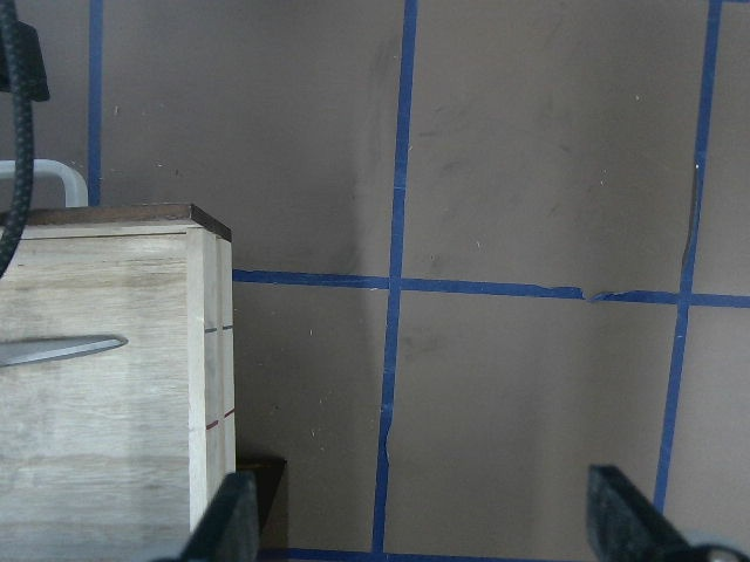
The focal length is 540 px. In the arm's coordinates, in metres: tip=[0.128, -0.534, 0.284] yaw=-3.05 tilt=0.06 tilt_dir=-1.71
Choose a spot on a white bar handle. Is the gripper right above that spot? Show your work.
White bar handle: pixel (45, 169)
Going straight down, the gripper lands at: (391, 336)
Offset right in the image ≈ -0.197 m
Offset up in the image ≈ 0.120 m
Image right, in the arm's axes = (cos(yaw), sin(yaw)) = (cos(-3.05), sin(-3.05)) = (-0.996, -0.091)
Image up, in the arm's axes = (-sin(yaw), cos(yaw)) = (0.091, -0.996)
Move = offset right × image right + offset up × image up = -0.197 × (-0.996, -0.091) + 0.120 × (0.091, -0.996) = (0.207, -0.102) m
Target = tip + move = (0.128, -0.534) + (0.207, -0.102) = (0.335, -0.636) m
Length of the move = √(0.207² + (-0.102)²) = 0.231 m
Lined up (within 0.02 m)? 0.231 ≥ 0.02, so no
